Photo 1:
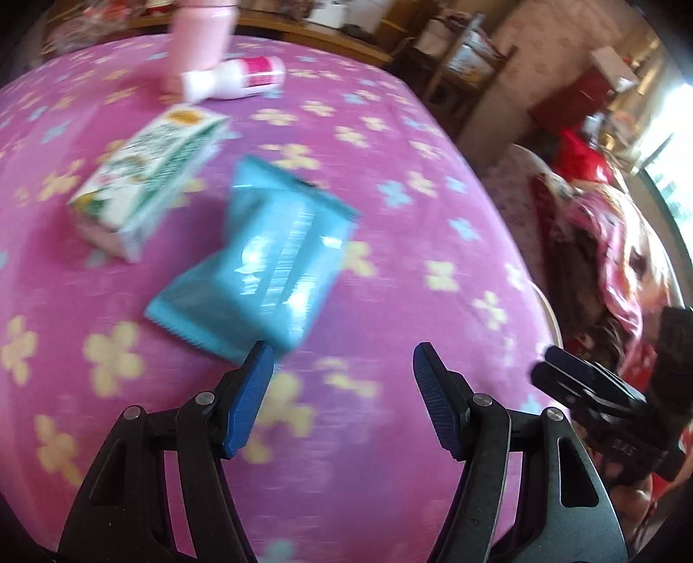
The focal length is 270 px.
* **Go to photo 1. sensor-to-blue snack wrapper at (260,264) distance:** 13cm
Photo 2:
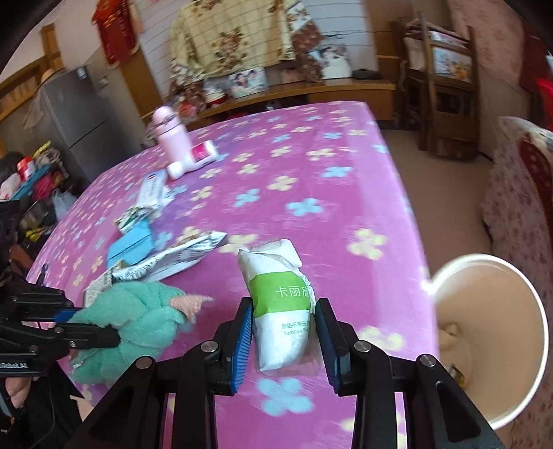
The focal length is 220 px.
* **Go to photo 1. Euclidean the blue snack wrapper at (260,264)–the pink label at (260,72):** 23cm
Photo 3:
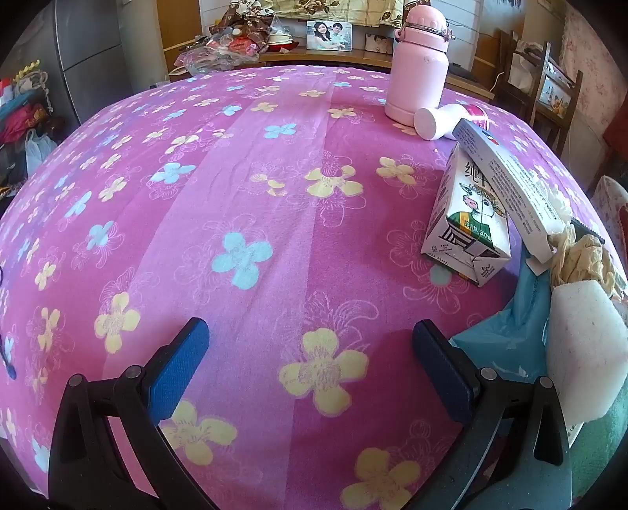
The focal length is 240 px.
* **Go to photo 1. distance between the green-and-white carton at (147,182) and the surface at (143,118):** 15cm
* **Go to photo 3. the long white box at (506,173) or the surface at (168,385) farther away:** the long white box at (506,173)
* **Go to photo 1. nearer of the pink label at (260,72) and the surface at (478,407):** the surface at (478,407)
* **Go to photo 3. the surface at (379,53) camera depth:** 101cm
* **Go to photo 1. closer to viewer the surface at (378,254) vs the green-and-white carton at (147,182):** the green-and-white carton at (147,182)
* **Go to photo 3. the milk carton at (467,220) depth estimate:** 11cm
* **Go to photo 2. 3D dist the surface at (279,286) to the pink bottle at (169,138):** 46cm
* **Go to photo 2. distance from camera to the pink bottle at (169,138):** 43cm
